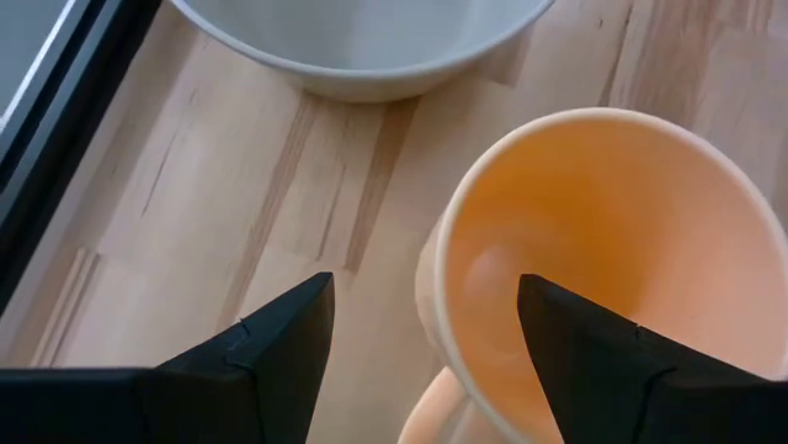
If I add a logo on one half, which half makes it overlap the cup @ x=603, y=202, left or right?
Right.
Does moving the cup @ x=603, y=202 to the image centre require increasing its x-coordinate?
No.
